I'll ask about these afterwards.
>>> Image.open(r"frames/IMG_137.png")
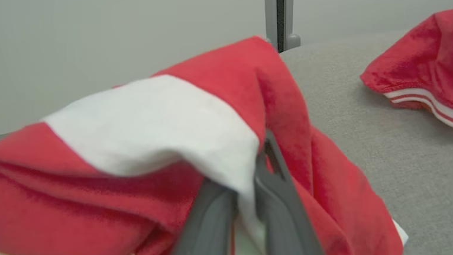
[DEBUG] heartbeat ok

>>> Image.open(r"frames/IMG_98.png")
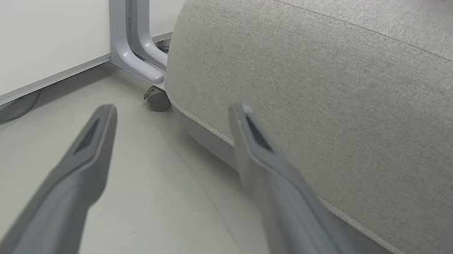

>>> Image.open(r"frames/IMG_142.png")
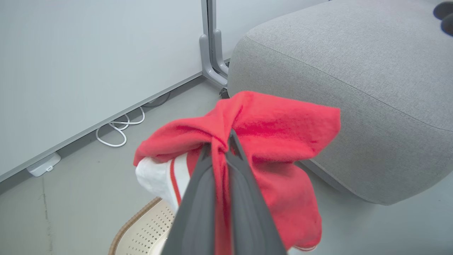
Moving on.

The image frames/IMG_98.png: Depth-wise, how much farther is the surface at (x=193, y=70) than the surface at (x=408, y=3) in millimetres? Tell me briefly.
Depth difference is 110 millimetres.
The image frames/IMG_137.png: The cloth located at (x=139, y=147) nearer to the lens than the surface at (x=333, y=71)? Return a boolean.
True
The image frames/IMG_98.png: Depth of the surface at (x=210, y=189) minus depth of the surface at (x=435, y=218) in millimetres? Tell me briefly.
By about 215 millimetres.
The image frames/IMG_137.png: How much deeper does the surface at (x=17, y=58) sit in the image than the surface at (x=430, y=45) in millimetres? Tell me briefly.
492 millimetres farther.
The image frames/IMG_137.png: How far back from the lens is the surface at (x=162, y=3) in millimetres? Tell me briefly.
The camera is 703 millimetres from the surface at (x=162, y=3).
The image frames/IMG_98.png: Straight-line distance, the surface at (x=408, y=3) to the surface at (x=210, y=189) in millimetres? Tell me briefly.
Somewhere around 401 millimetres.
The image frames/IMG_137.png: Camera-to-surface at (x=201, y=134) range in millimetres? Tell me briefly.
It's 77 millimetres away.
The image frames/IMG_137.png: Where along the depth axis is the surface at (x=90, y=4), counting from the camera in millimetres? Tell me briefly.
I'd estimate 689 millimetres.
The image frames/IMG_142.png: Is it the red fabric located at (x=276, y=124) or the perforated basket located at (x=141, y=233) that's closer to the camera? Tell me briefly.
The red fabric is closer to the camera.
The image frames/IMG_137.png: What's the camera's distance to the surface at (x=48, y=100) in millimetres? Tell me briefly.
Close to 844 millimetres.
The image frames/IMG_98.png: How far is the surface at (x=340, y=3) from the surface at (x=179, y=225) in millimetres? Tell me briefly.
Best guess: 390 millimetres.
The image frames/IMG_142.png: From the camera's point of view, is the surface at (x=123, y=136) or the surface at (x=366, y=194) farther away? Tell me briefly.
I'd go with the surface at (x=123, y=136).
